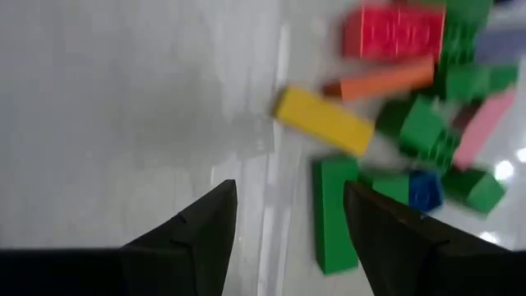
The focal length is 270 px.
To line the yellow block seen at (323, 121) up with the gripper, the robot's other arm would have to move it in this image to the left.
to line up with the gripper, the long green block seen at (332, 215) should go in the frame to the left.
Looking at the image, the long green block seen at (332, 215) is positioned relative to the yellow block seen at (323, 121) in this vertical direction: down.
